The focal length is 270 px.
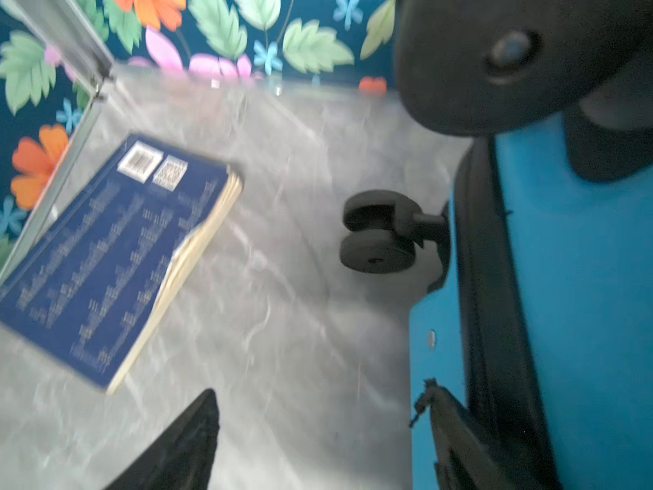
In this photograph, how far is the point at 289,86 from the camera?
312 mm

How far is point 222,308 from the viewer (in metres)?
0.22

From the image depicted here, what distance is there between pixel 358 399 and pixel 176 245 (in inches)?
7.41

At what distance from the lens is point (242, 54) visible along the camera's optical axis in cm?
31.2

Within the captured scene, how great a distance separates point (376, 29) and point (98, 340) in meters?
0.36

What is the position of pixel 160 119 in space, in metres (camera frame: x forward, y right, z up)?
(0.293, -0.175, 0.124)

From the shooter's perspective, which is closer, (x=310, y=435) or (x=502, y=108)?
(x=502, y=108)

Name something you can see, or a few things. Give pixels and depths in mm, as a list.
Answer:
- dark blue book (113, 254): 230 mm

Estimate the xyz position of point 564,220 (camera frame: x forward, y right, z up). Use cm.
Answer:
(7.6, 6.7, 0.6)

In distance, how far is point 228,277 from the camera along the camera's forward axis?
232 mm

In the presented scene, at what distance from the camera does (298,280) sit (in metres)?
0.23

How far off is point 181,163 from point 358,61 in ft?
0.69

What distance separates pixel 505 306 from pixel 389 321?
0.466ft

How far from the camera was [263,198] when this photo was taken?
25.8 cm

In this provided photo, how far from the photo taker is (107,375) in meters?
0.20

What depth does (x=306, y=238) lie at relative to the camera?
24.5 centimetres

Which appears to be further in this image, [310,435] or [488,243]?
[310,435]

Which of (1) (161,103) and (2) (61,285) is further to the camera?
(1) (161,103)
